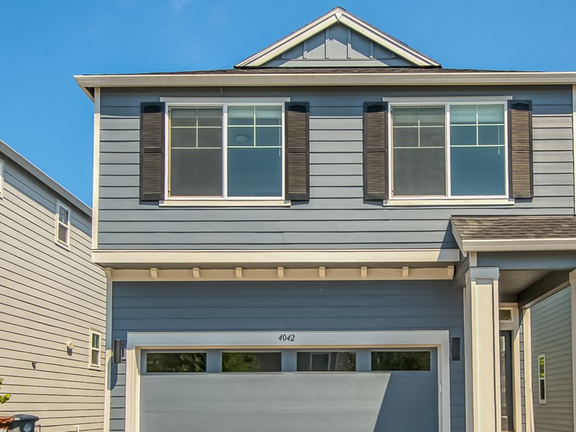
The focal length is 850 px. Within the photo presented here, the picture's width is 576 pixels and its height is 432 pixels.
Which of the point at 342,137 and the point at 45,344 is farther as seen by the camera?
the point at 45,344

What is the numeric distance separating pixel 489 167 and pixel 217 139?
4006mm

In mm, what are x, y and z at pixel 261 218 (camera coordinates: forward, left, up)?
(12418, 368, -42)

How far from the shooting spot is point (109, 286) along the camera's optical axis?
12.7 meters

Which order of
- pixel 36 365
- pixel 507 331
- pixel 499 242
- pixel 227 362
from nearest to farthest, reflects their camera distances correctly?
pixel 499 242
pixel 227 362
pixel 507 331
pixel 36 365

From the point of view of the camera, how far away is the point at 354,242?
1225 centimetres

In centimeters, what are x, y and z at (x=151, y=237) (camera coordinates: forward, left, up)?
(1258, 194, -32)

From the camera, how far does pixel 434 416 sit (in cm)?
1202

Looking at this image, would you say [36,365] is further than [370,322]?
Yes

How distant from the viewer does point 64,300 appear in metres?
21.3

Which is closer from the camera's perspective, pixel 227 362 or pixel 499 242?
pixel 499 242

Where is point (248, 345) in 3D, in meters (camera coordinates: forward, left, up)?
(12.42, 0.56, -1.88)

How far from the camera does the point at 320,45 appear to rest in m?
14.1

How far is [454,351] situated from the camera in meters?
12.1

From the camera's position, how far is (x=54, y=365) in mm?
20229

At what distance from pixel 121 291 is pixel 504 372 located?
730 cm

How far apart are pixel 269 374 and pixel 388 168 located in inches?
137

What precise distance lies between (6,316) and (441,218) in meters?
9.89

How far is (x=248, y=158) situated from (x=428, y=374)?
13.5ft

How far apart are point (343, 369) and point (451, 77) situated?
14.9ft

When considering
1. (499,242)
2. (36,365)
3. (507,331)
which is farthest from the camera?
(36,365)

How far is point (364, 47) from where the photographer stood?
1415cm

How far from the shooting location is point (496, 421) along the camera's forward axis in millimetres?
10335
